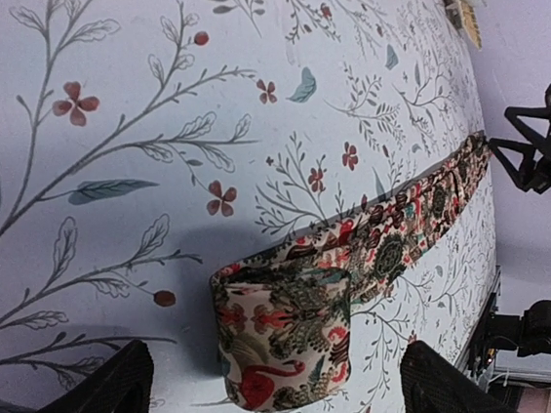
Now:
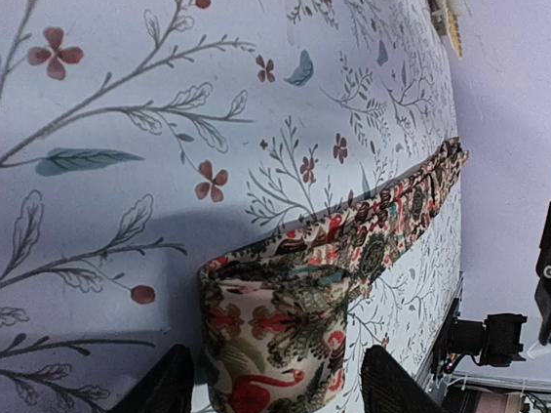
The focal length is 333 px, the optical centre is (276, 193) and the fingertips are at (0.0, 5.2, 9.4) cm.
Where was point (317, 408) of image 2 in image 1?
[320, 397]
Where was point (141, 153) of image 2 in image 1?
[156, 180]
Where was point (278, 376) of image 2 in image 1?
[280, 366]
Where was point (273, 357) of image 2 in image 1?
[274, 350]
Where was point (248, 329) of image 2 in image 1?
[251, 325]
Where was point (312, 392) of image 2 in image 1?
[314, 382]
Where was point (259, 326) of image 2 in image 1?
[260, 322]
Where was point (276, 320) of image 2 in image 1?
[275, 317]
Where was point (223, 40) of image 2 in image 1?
[223, 71]
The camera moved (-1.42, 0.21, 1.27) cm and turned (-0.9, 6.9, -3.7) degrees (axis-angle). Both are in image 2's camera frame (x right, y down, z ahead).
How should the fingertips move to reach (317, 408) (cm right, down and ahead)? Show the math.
Same point in image 1: (320, 397)
Lens distortion: large, but it has little effect on this depth
Without the rotation = (320, 397) rotated by (0.9, -6.9, 3.7) degrees = (267, 390)
Disparity in x = 267 − 317 = -50 px
Pixels from centre = 267 − 276 = -9 px
Depth = (focal length × move right − pixels from centre × move ahead) / disparity = (333 × (-1.42) − (-9) × 1.27) / (-50) = (-472.86 − (-11.43)) / (-50) = -461.43 / (-50) = 9.2 cm
Right of the camera ≈ 1.3 cm
Down from the camera ≈ 7.0 cm
Offset = (right, down, depth) − fingertips = (1.3, 7.0, 9.2) − (0.0, 5.2, 9.4) = (1.3, 1.8, -0.2) cm
Between the fingers? maybe
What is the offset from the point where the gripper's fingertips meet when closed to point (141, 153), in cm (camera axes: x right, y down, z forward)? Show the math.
Same point in image 1: (156, 180)
Lens distortion: small
Without the rotation = (156, 180) rotated by (0.9, -6.9, 3.7) degrees = (110, 164)
Disparity in x = 110 − 141 = -31 px
Pixels from centre = 110 − 276 = -166 px
Depth = (focal length × move right − pixels from centre × move ahead) / disparity = (333 × (-1.42) − (-166) × 1.27) / (-31) = (-472.86 − (-210.82)) / (-31) = -262.04 / (-31) = 8.5 cm
Right of the camera ≈ -3.6 cm
Down from the camera ≈ -1.1 cm
Offset = (right, down, depth) − fingertips = (-3.6, -1.1, 8.5) − (0.0, 5.2, 9.4) = (-3.6, -6.3, -0.9) cm
Between the fingers? no
